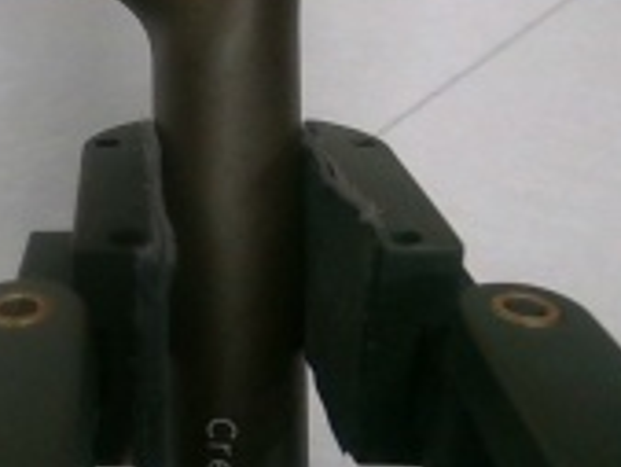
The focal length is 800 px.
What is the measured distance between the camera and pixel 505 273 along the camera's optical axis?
0.183m

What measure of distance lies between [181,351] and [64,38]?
0.104m

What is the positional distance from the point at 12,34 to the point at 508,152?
0.115 metres

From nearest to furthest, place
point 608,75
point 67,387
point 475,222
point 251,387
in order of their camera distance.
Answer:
point 67,387 → point 251,387 → point 475,222 → point 608,75

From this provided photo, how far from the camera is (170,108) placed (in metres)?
0.097

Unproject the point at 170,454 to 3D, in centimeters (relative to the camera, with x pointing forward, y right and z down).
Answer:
(8.9, -1.6, 2.5)

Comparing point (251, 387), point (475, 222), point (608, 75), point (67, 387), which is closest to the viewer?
point (67, 387)

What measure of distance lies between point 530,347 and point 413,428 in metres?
0.019

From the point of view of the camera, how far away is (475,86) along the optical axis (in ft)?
0.649

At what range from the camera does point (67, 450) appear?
5.8cm

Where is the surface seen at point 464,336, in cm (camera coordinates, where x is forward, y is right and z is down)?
(7.9, 1.4, 1.0)

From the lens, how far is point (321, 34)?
19.0cm

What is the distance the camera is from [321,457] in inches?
6.23

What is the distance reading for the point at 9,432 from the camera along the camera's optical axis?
0.059 meters

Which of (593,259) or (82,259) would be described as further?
(593,259)

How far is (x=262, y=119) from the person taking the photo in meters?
0.098

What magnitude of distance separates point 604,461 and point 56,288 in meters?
0.051

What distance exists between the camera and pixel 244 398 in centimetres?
9.1

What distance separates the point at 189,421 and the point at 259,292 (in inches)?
0.68

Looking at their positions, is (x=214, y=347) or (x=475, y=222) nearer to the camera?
(x=214, y=347)

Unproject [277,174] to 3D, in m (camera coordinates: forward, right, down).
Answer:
(0.098, -0.004, -0.007)

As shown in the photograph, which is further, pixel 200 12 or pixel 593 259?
pixel 593 259
